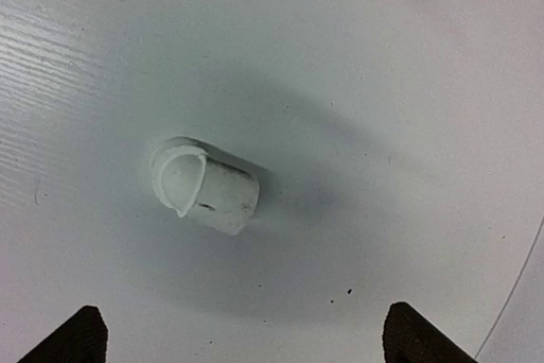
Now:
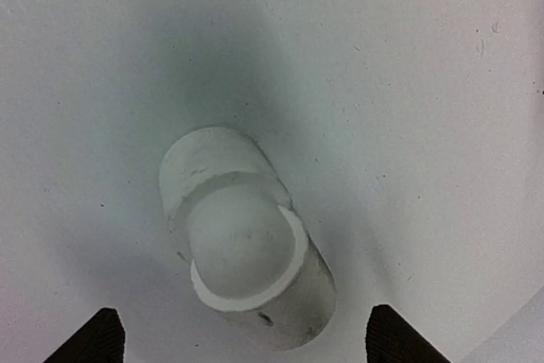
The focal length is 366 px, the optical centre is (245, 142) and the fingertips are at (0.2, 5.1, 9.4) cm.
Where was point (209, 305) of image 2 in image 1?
[181, 216]
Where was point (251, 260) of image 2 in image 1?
[184, 182]
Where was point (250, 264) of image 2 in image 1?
[184, 185]
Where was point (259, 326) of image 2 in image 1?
[209, 213]
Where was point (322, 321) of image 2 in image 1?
[249, 197]
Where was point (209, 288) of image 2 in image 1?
[176, 206]
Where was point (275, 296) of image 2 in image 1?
[198, 191]
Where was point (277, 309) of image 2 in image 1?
[206, 197]
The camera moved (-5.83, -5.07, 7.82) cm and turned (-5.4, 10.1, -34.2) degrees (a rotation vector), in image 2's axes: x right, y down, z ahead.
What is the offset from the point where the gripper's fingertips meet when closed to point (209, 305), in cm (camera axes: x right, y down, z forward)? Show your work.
Same point in image 1: (181, 216)
Lens distortion: large, but it mostly cancels out here
Corrected for the turn = (181, 216) rotated by (5.4, -10.1, 34.2) degrees = (94, 116)
Disparity in y = 116 − 305 = -189 px
Pixels from centre = 116 − 142 = -26 px
Depth = (focal length × move down − pixels from centre × move ahead) ÷ disparity = (366 × (-5.07) − (-26) × 7.82) ÷ (-189) = (-1855.62 − (-203.32)) ÷ (-189) = -1652.3 ÷ (-189) = 8.7 cm
Right of the camera ≈ -0.9 cm
Down from the camera ≈ 4.2 cm
From the fingertips = (right, down, depth) − fingertips = (-0.9, 4.2, 8.7) − (0.2, 5.1, 9.4) = (-1.1, -0.9, -0.7) cm
Would the fingertips close on that exact spot? maybe
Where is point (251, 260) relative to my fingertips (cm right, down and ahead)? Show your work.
Same point in image 1: (184, 182)
Lens distortion: small
Corrected for the turn = (184, 182) rotated by (5.4, -10.1, 34.2) degrees = (116, 88)
Disparity in y = 88 − 260 = -172 px
Pixels from centre = 88 − 142 = -54 px
Depth = (focal length × move down − pixels from centre × move ahead) ÷ disparity = (366 × (-5.07) − (-54) × 7.82) ÷ (-172) = (-1855.62 − (-422.28)) ÷ (-172) = -1433.34 ÷ (-172) = 8.3 cm
Right of the camera = (x − centre x) × depth ÷ focal length = (251 − 245) × 8.3 ÷ 366 = 0.1 cm
Down from the camera = (y − centre y) × depth ÷ focal length = (260 − 142) × 8.3 ÷ 366 = 2.7 cm
From the fingertips = (right, down, depth) − fingertips = (0.1, 2.7, 8.3) − (0.2, 5.1, 9.4) = (-0.1, -2.4, -1.1) cm
Would the fingertips close on that exact spot? no
